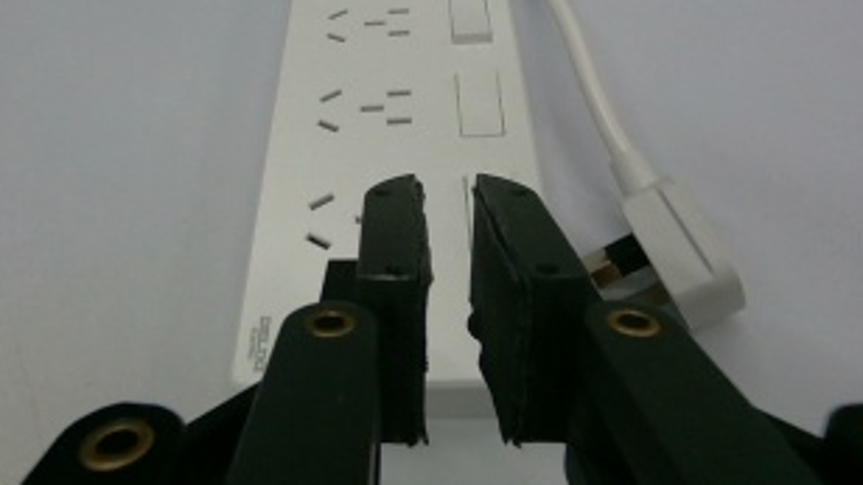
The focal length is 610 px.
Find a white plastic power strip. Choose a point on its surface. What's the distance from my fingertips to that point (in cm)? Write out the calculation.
Where the fingertips would meet: at (441, 234), depth ≈ 11.2 cm
White plastic power strip: at (402, 102), depth ≈ 20.4 cm
Ahead = object depth − fingertip depth = 20.4 − 11.2 = 9.2 cm
Right of the fingertips ≈ -0.6 cm
Down from the fingertips ≈ -3.7 cm
Distance = √(ahead² + right² + down²) = √(9.2² + (-0.6)² + (-3.7)²) = 9.9 cm
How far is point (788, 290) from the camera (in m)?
0.181
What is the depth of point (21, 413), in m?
0.176
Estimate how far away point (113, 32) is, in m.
0.280
